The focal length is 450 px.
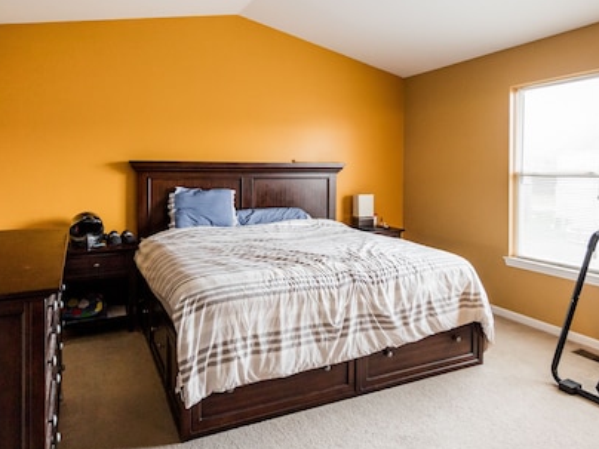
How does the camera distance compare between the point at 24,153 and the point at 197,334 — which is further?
the point at 24,153

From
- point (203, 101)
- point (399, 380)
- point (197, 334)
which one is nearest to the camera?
point (197, 334)

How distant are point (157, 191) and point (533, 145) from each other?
340 cm

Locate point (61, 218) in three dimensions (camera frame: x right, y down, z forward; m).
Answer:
(-2.04, -0.06, 3.95)

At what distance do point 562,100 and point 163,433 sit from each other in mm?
3754

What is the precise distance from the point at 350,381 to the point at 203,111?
2877mm

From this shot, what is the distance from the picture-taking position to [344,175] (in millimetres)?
4989

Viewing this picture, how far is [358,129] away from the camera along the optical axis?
500cm

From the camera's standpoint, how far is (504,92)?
3.91 meters

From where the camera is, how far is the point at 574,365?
123 inches

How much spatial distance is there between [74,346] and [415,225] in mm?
3557

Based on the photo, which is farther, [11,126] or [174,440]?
[11,126]

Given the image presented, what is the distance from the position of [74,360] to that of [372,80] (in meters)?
3.97

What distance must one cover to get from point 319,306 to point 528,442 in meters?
1.23

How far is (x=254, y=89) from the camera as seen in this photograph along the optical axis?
449 centimetres

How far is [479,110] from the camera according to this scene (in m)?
4.18

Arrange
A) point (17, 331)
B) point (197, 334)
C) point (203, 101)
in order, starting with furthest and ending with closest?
1. point (203, 101)
2. point (197, 334)
3. point (17, 331)

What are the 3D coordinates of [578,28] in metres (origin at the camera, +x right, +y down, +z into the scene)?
(2.18, -1.52, 3.28)

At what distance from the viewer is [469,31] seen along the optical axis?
3.64 meters

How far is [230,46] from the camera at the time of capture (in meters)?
4.34

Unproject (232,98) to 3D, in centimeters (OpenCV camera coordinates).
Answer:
(-67, -127, 441)

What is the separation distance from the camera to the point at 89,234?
3.73m

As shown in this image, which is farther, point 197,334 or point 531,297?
point 531,297
